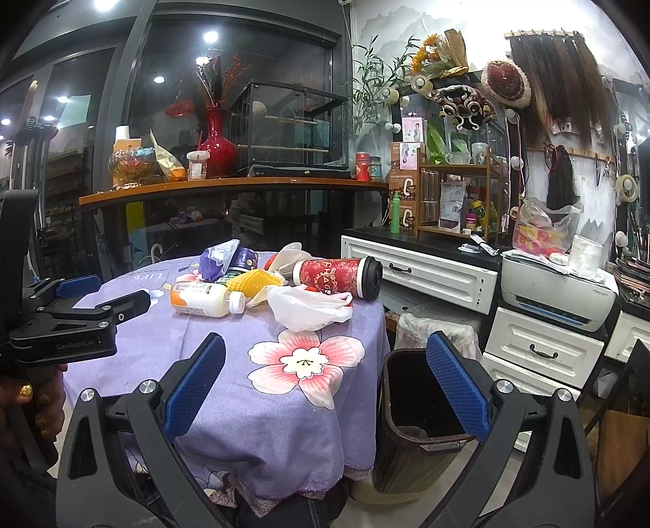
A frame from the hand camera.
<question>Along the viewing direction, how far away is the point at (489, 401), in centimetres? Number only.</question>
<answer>6.2</answer>
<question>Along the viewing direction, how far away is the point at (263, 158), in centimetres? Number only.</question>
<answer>108.7</answer>
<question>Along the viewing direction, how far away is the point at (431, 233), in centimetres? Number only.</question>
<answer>111.5</answer>
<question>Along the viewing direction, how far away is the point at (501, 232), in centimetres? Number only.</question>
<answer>86.9</answer>
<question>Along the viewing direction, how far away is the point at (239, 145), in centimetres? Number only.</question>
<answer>113.5</answer>
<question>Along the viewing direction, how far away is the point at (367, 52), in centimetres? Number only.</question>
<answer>119.4</answer>
